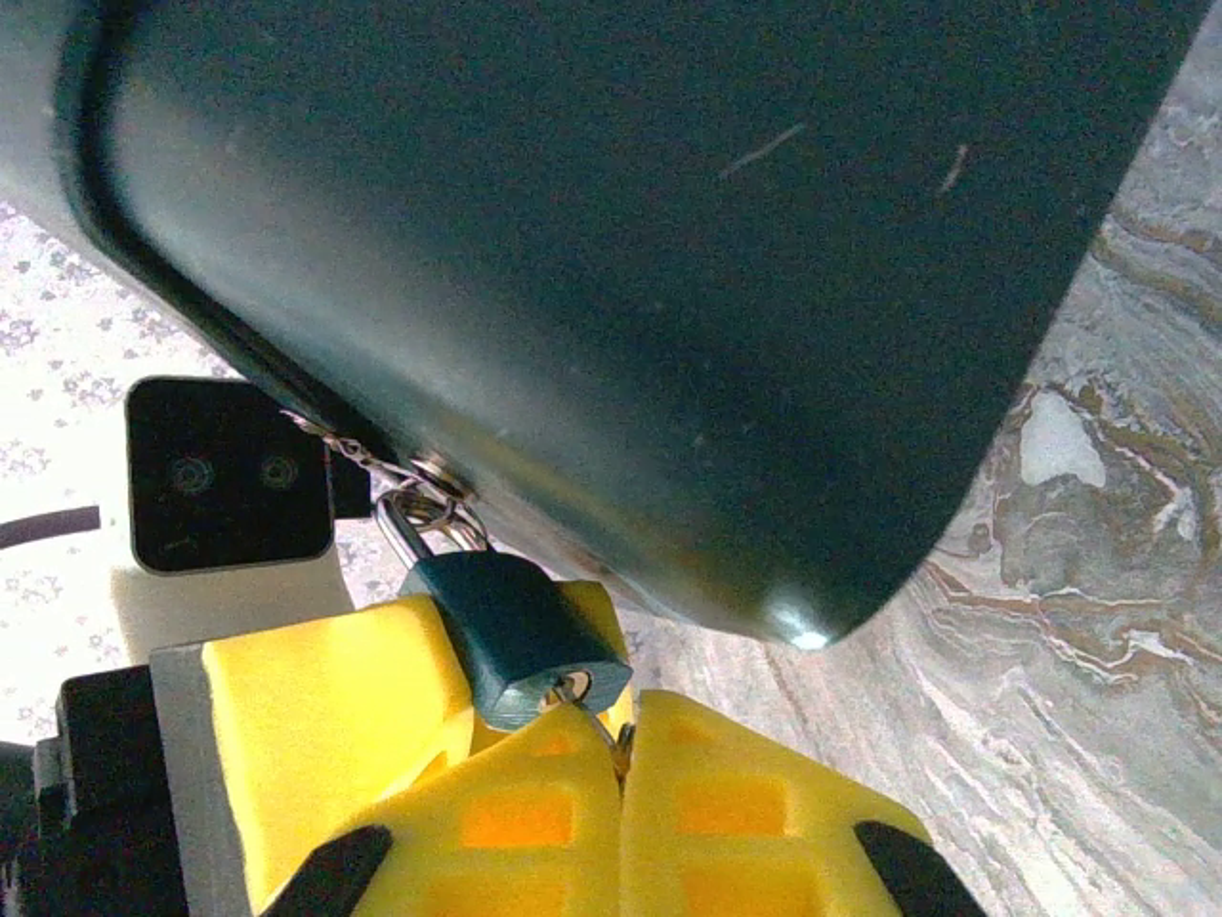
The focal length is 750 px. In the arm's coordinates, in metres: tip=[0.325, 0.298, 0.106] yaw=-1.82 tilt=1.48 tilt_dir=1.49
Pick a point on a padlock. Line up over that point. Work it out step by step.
Padlock: at (520, 640)
Going straight down, the gripper lands at: (622, 741)
Offset right in the picture ≈ -0.008 m
Offset up in the picture ≈ 0.011 m
Picture right, in the arm's axes = (cos(yaw), sin(yaw)) = (cos(-1.82), sin(-1.82)) = (-0.247, -0.969)
Picture up, in the arm's axes = (-sin(yaw), cos(yaw)) = (0.969, -0.247)
Move = offset right × picture right + offset up × picture up = -0.008 × (-0.247, -0.969) + 0.011 × (0.969, -0.247) = (0.013, 0.005) m
Target = tip + move = (0.325, 0.298) + (0.013, 0.005) = (0.338, 0.303) m
Distance to move = √(0.013² + 0.005²) = 0.014 m
Already lined up (within 0.02 m)? 0.014 < 0.02, so yes
